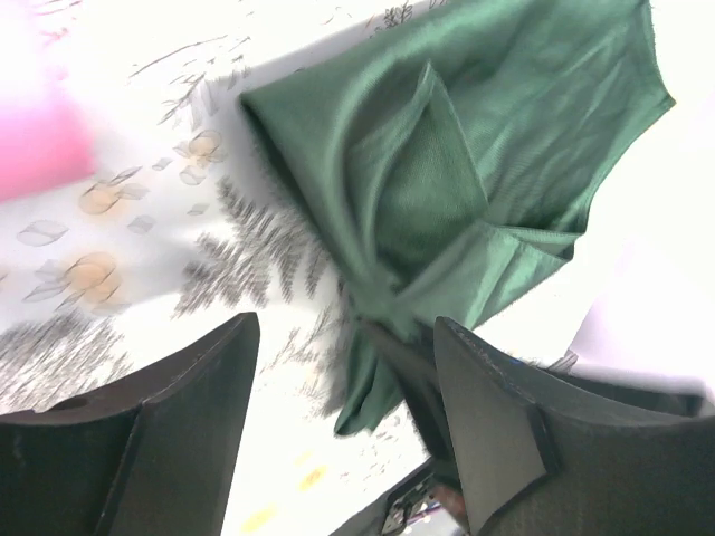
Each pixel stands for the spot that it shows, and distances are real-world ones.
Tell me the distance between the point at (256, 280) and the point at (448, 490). 12.6 cm.
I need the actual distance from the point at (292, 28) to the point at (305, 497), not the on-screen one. 30.0 cm.
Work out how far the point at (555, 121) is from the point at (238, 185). 20.6 cm.
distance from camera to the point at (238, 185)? 14.9 cm.
